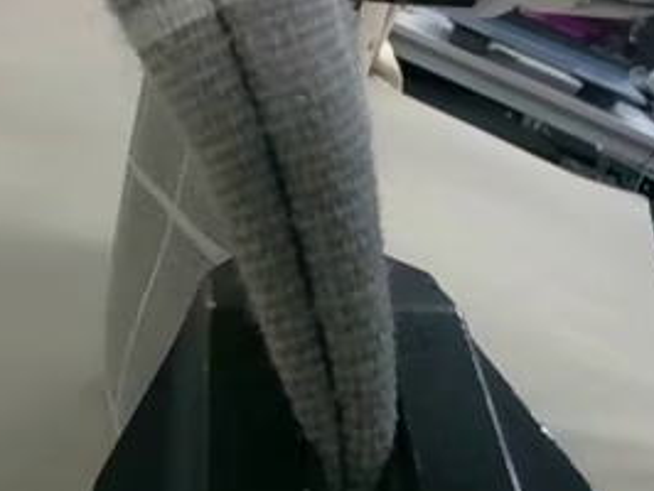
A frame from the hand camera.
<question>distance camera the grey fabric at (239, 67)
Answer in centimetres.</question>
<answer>5.9 centimeters</answer>
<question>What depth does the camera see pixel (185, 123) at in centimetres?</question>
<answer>6.0 centimeters</answer>
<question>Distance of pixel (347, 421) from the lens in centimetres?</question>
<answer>6.2 centimeters</answer>
